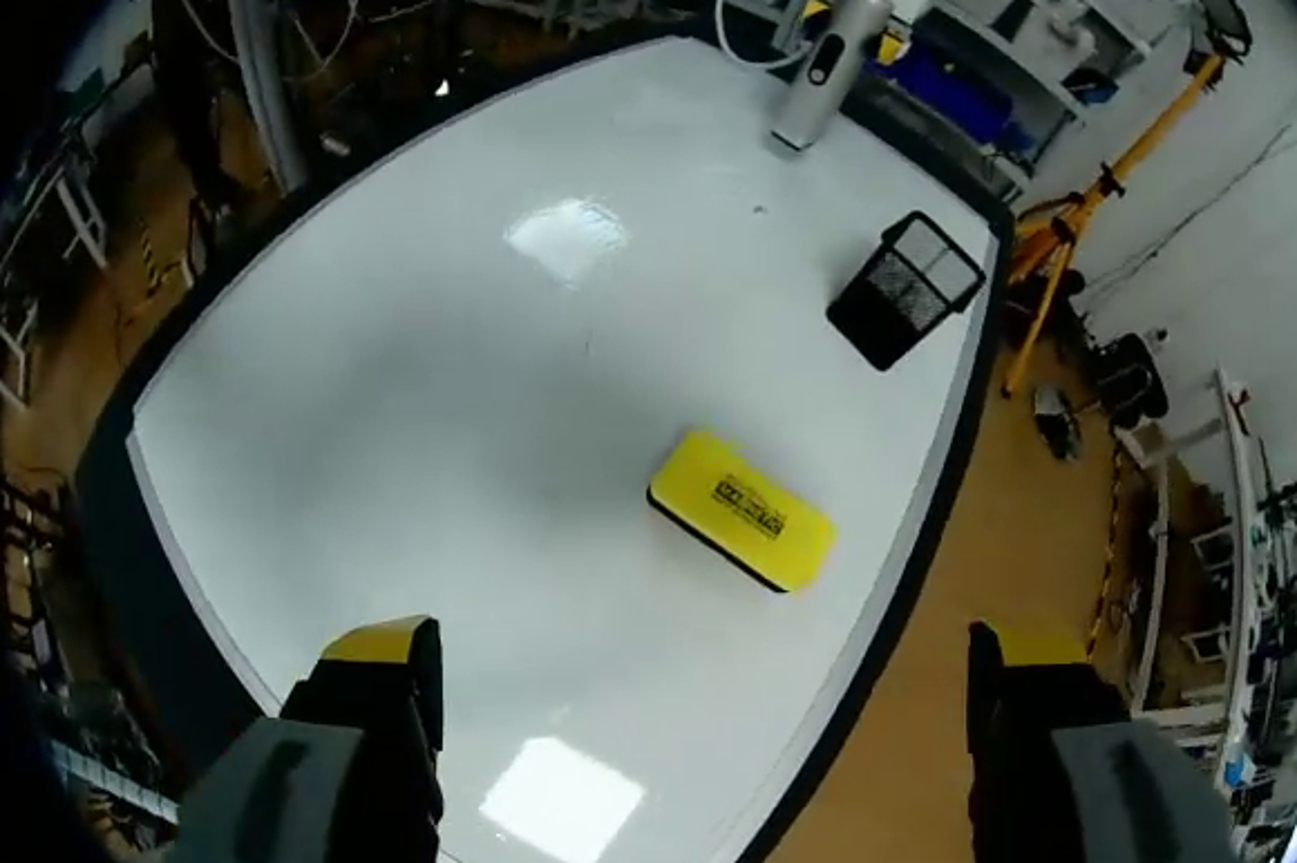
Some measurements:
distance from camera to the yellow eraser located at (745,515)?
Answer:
26.5 cm
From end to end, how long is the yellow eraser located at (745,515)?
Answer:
10.9 cm
